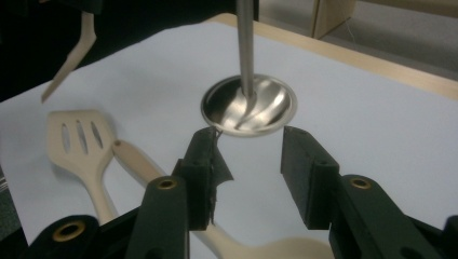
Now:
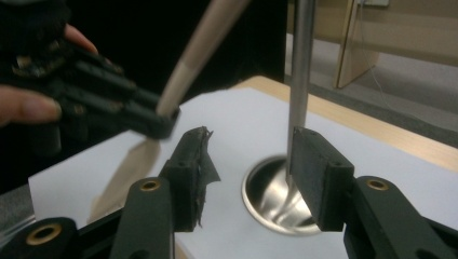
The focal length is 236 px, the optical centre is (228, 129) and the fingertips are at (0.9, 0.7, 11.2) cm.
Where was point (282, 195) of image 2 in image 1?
[241, 110]
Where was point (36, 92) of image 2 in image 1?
out of view
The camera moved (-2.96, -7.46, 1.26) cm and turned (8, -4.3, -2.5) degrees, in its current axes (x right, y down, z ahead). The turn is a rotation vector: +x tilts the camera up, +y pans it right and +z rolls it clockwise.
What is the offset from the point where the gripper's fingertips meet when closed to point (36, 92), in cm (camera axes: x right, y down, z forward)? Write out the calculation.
In image 1: out of view, so can't triangulate
Depth by eye ≈ 15.7 cm
Right of the camera ≈ -13.0 cm
Down from the camera ≈ -2.5 cm
From the fingertips = (right, down, depth) − fingertips = (-13.0, -2.5, 15.7) − (0.9, 0.7, 11.2) = (-13.9, -3.2, 4.5) cm
Between the fingers? no
